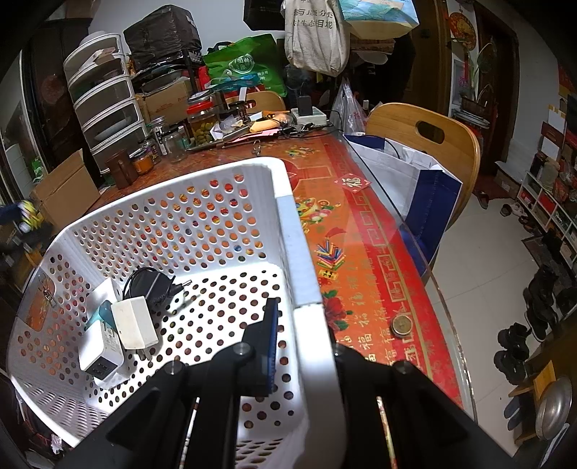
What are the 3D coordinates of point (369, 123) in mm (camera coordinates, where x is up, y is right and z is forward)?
(391, 261, 586)

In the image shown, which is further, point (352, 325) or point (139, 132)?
point (139, 132)

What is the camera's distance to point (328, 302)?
0.215 m

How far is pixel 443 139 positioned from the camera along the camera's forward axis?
420 millimetres

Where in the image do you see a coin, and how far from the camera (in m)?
(400,325), 0.180 m

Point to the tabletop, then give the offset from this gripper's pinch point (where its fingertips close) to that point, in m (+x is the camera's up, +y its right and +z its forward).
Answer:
(364,231), offset (0.058, 0.100, 0.146)

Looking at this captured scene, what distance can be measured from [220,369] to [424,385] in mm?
72

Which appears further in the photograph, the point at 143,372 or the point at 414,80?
the point at 414,80

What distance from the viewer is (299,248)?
0.096 metres

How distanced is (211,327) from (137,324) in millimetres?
71

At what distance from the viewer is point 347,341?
18.4 centimetres

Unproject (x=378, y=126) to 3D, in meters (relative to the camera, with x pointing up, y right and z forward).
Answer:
(0.371, 0.282, 0.563)

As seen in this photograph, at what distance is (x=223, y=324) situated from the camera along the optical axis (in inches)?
7.53

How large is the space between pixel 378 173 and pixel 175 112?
3.195 ft

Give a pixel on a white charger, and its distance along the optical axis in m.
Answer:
(135,323), 0.155 m

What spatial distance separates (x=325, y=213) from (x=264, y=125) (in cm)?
42.2

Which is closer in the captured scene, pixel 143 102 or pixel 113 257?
pixel 113 257

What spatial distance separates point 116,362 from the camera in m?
0.144

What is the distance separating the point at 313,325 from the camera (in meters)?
0.076

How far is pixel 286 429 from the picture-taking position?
0.408ft
